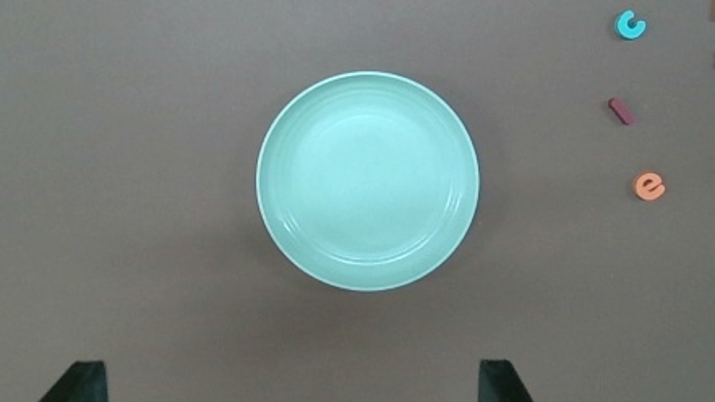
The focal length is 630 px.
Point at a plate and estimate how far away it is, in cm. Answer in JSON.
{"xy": [367, 162], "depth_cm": 57.6}
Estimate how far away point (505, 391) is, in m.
0.131
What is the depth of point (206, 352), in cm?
60.0
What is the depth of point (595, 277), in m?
0.589
